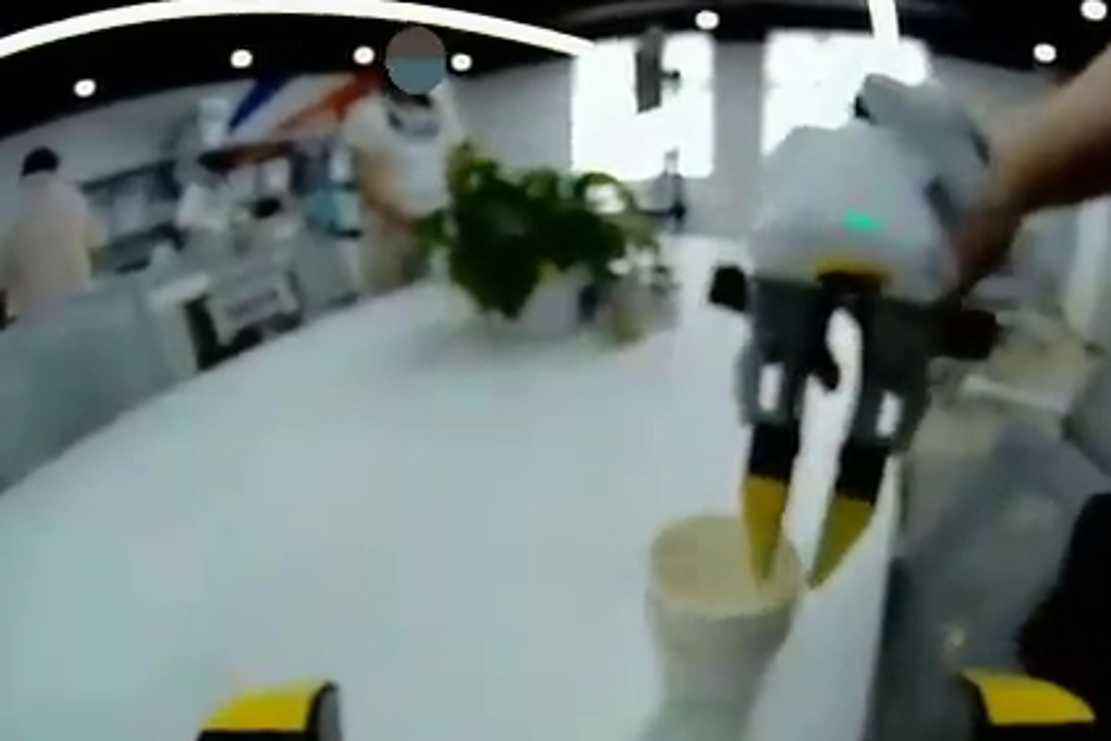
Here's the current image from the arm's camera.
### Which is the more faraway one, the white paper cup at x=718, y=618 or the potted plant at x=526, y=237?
the potted plant

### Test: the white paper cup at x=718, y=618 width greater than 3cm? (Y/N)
Y

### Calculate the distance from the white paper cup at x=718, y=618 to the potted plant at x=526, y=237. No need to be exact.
68cm

